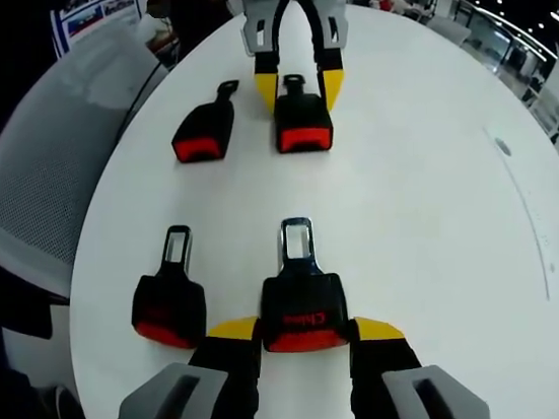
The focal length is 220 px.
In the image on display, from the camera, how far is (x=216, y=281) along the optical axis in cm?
14.9

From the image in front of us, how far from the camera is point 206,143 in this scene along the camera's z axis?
18.4 cm

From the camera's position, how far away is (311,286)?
0.120 m

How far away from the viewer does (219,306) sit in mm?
140

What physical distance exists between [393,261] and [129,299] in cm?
22.4

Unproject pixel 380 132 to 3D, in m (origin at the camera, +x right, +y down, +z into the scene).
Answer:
(0.112, -0.088, 0.212)

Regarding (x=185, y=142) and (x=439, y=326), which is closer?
(x=439, y=326)

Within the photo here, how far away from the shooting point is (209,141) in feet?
0.599

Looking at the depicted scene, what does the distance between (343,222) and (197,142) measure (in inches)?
5.80

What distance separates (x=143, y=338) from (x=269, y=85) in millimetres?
256

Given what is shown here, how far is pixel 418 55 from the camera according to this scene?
0.370 meters

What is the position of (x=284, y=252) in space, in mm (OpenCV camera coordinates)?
(3, 30, 151)

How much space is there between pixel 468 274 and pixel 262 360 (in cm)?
18.7

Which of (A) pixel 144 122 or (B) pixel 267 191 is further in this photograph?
(A) pixel 144 122

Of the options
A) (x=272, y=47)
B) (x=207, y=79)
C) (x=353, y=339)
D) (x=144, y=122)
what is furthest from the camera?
(x=207, y=79)

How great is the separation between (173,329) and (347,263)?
0.130m

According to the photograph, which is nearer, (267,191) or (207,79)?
(267,191)

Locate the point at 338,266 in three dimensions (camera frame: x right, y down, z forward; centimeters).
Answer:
(4.2, 4.1, 14.8)

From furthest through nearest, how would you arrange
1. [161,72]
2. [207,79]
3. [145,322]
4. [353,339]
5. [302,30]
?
1. [302,30]
2. [161,72]
3. [207,79]
4. [145,322]
5. [353,339]

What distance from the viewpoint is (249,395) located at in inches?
1.95

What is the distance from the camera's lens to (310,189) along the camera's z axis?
181 millimetres

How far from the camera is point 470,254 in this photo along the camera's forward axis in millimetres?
139

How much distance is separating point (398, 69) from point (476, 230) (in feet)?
1.098
